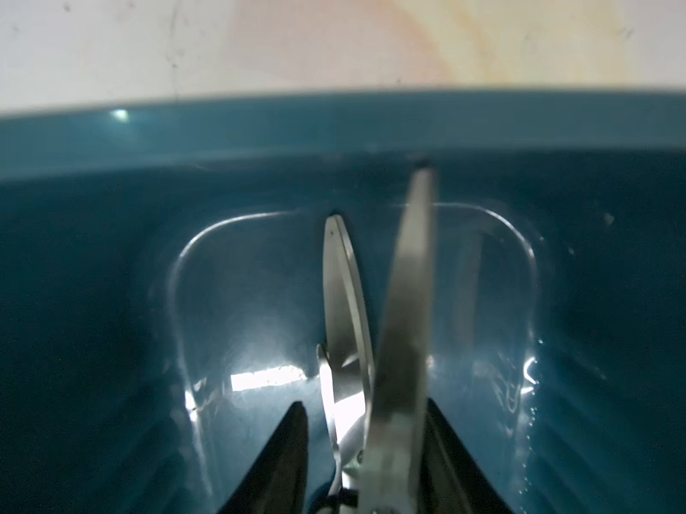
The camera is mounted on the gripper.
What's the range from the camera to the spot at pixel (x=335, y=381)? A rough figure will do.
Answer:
10 cm.
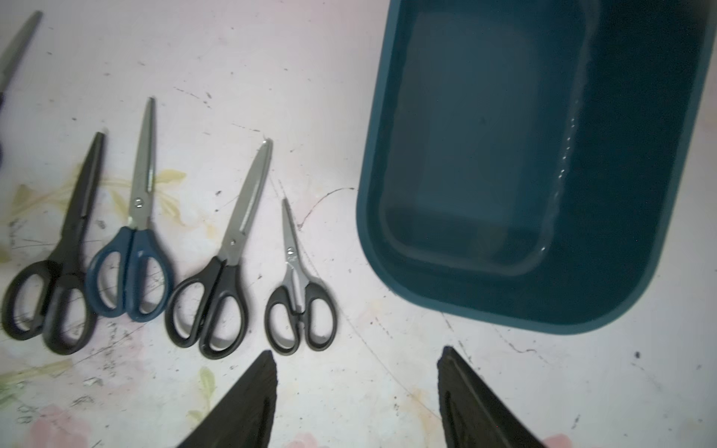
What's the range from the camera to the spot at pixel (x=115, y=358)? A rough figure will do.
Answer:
22 cm.
